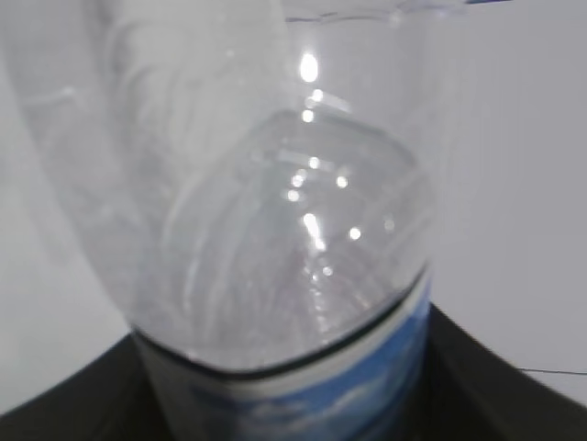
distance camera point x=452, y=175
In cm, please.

It's about 31 cm away.

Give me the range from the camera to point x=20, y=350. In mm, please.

It's about 305 mm away.

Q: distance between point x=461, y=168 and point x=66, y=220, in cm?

That's roughly 30 cm.

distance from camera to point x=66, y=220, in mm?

About 357 mm.

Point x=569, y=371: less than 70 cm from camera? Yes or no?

yes

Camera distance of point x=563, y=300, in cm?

Approximately 30 cm.

